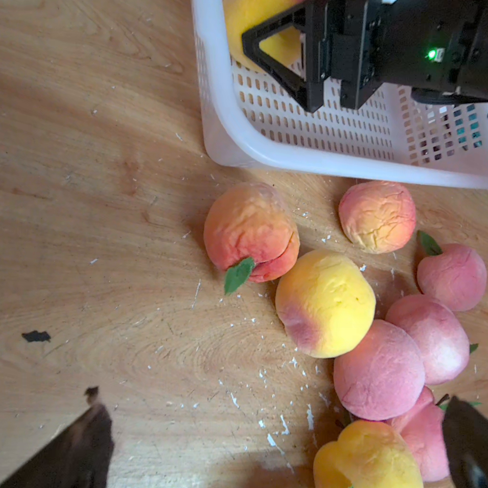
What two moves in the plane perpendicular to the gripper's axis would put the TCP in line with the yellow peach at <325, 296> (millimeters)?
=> Right 44 millimeters, then down 51 millimeters
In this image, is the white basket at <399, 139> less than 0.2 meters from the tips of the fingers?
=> No
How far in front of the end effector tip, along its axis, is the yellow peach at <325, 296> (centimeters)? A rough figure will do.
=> 13 centimeters
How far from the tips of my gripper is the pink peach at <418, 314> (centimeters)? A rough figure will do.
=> 26 centimeters
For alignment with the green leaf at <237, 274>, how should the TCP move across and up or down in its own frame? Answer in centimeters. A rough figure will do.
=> Left 2 centimeters, then down 4 centimeters
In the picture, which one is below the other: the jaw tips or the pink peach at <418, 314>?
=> The jaw tips
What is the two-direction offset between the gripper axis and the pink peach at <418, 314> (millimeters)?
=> Right 147 millimeters, then down 111 millimeters
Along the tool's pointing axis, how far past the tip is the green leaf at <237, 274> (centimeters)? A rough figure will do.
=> 13 centimeters
